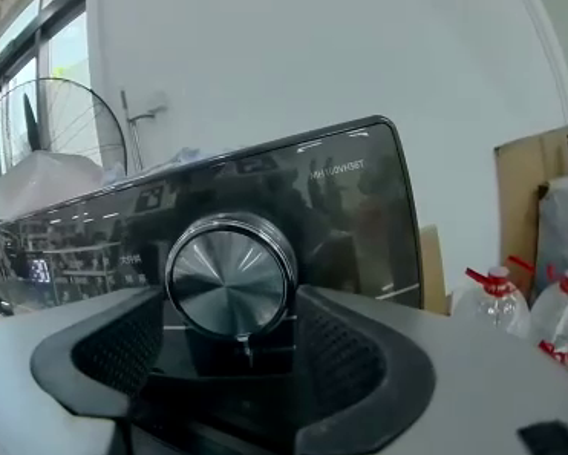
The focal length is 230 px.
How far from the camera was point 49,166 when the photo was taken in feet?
0.68

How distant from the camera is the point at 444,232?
34.57 inches

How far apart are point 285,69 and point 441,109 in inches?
24.12

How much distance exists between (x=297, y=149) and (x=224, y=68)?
858 millimetres

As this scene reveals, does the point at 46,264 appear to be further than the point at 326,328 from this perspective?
Yes

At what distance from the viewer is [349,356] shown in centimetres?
7.0

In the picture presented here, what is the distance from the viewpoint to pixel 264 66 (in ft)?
2.37

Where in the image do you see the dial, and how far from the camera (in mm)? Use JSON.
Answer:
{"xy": [230, 267], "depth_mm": 100}

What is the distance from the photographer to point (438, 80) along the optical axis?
71.6 cm

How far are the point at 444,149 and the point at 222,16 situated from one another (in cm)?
101.6

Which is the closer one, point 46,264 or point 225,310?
point 225,310

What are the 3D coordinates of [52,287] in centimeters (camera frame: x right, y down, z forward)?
(-18.5, 6.2, 13.8)

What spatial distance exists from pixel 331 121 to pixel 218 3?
683 millimetres

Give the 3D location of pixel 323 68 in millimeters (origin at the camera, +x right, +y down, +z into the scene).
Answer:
(168, -561, 720)

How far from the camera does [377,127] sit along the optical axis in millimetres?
114

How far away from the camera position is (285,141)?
11.4 centimetres

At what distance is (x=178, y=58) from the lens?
2.329ft

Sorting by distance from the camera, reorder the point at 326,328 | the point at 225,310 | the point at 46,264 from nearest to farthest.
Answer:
the point at 326,328 < the point at 225,310 < the point at 46,264
